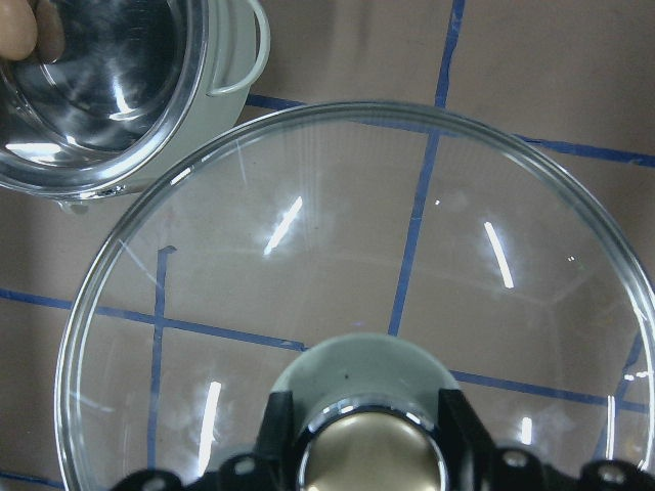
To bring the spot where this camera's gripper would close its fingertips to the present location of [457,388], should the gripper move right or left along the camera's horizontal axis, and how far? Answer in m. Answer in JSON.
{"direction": "right", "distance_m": 0.029}

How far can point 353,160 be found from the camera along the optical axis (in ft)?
1.30

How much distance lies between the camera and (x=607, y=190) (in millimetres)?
421

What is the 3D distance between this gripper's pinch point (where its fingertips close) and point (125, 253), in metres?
0.12

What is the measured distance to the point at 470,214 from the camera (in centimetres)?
41.7

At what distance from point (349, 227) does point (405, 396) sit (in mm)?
313

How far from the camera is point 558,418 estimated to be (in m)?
0.48

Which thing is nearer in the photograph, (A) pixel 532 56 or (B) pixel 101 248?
(B) pixel 101 248

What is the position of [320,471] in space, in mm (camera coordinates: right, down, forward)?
(-3, 61, 126)

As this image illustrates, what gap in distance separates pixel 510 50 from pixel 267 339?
35.4cm

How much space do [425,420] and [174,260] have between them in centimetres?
34.8

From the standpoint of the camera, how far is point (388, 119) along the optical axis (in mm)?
202

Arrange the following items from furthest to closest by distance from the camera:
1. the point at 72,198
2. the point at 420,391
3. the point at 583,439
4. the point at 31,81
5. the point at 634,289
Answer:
the point at 583,439 > the point at 31,81 > the point at 72,198 > the point at 634,289 > the point at 420,391

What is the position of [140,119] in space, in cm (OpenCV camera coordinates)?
(-16.4, -10.5, 40.2)

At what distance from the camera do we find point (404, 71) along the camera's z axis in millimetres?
413

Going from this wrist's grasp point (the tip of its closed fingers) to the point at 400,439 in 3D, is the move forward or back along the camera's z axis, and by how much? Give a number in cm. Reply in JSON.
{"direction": "back", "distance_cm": 3.2}

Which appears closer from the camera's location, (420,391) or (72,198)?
(420,391)

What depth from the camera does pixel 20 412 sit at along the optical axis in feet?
1.80

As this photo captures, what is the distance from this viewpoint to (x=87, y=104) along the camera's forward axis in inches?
16.09

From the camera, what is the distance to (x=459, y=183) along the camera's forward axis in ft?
1.39

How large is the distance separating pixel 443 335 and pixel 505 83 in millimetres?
242

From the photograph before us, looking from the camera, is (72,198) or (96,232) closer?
(72,198)

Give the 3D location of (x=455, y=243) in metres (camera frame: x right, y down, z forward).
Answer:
(0.115, 0.001, 0.447)

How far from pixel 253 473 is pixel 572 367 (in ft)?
1.46

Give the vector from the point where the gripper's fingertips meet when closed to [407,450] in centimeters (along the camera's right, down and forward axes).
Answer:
(0.9, -0.4, -3.2)

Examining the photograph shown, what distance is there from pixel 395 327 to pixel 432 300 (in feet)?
0.15

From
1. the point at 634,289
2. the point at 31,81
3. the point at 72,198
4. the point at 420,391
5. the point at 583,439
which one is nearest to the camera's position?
the point at 420,391
